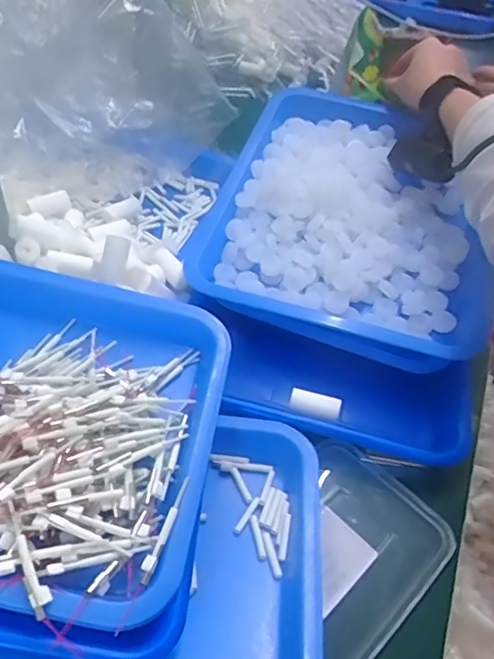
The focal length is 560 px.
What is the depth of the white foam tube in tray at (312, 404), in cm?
45.2
